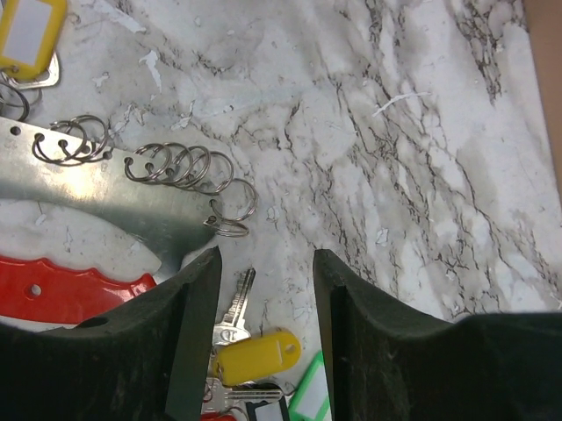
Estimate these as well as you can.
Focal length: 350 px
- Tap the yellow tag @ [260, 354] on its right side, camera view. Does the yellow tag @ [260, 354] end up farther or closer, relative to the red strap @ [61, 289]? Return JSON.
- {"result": "closer"}
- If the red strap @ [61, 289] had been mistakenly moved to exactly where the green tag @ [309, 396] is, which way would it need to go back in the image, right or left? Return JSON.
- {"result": "left"}
